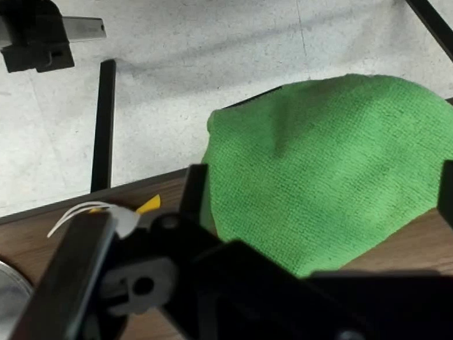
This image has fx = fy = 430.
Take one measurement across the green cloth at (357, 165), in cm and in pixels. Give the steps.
Real span ≈ 10.2 cm
Edges: (326, 80), (384, 238)
Apparent span = √((384 - 326)² + (238 - 80)²) = 168 px
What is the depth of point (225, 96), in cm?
103.3
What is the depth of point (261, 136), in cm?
25.8
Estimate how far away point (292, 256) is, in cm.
23.7
